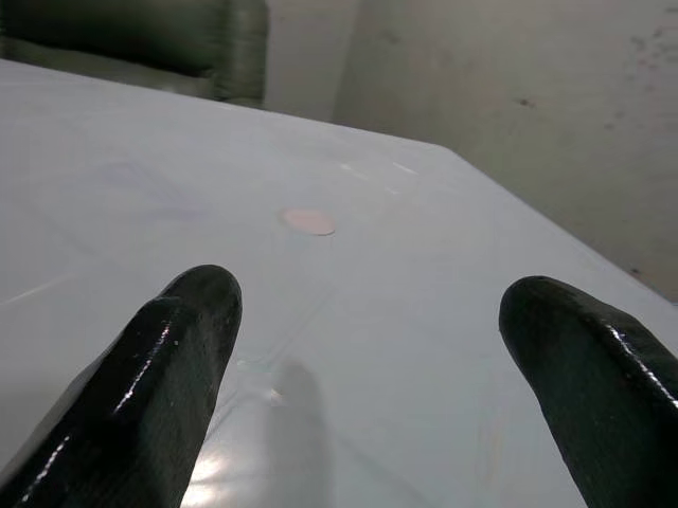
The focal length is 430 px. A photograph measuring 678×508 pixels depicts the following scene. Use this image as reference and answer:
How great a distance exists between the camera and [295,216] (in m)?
0.383

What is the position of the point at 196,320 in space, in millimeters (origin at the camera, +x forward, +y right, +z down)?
(75, -26, 12)

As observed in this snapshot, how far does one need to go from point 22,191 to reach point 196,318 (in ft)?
1.006

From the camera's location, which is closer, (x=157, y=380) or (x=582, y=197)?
(x=157, y=380)

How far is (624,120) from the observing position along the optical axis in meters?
0.829

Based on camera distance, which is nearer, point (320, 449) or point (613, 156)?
point (320, 449)

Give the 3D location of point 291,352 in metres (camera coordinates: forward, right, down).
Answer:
(0.229, -0.028, 0.053)

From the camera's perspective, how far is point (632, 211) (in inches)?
32.55

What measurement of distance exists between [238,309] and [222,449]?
96 millimetres

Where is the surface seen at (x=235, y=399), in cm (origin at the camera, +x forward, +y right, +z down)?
(19.2, -4.9, 6.5)

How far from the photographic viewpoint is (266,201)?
396 millimetres

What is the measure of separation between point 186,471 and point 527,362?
7.1 centimetres

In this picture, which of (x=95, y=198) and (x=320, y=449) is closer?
(x=320, y=449)

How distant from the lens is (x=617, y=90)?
0.834 metres

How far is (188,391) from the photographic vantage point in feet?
0.235

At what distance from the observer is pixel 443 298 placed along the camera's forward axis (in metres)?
0.325

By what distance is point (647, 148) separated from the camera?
0.814m

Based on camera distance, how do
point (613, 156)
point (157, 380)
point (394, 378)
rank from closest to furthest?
point (157, 380), point (394, 378), point (613, 156)

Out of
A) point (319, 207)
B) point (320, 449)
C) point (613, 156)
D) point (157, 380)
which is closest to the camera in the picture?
point (157, 380)

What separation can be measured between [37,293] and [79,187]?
13.6cm

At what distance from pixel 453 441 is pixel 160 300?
17.3 centimetres

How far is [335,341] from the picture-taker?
9.73 inches

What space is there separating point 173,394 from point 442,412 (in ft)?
0.595
